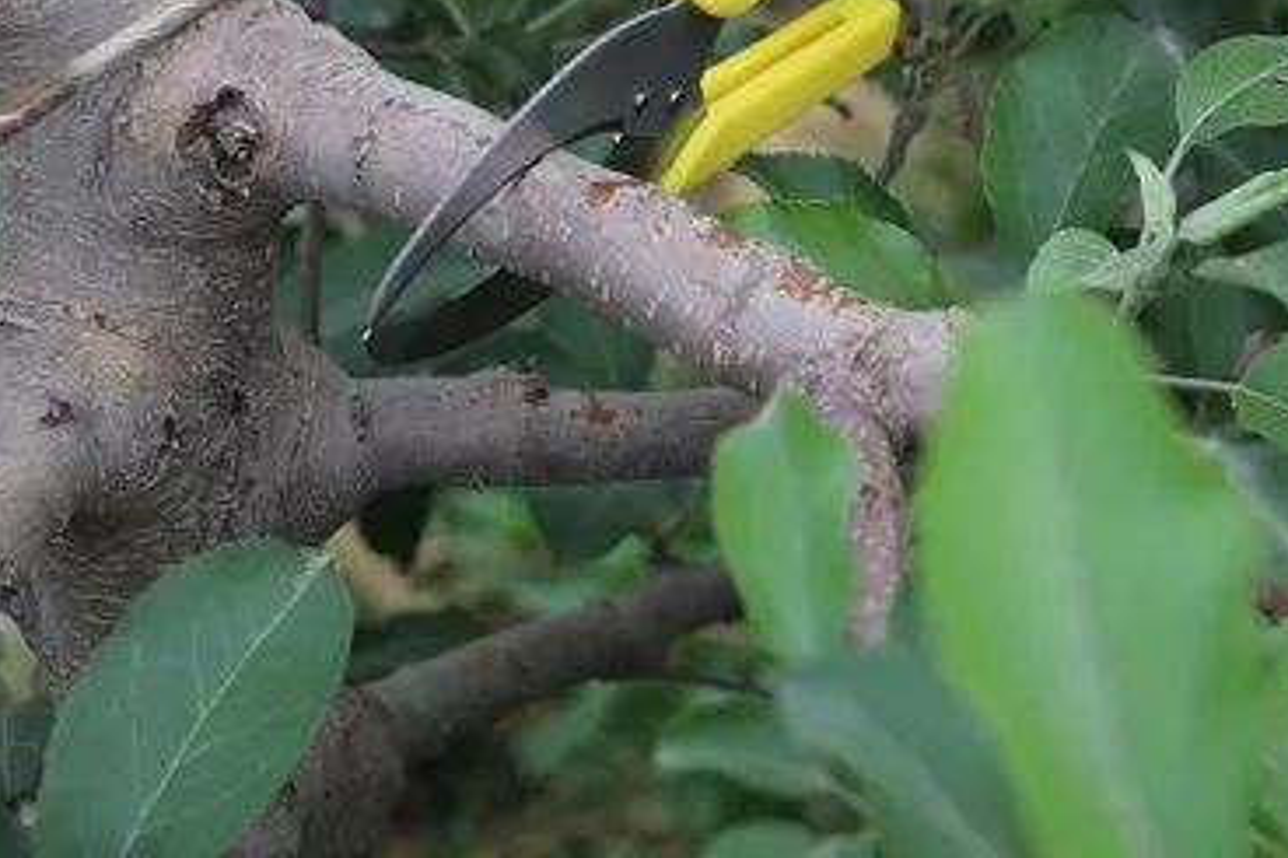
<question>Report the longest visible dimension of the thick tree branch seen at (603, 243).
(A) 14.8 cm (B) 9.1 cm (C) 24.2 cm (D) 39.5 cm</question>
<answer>(A) 14.8 cm</answer>
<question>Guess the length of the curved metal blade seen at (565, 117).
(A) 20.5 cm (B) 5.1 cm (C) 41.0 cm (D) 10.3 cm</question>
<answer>(D) 10.3 cm</answer>
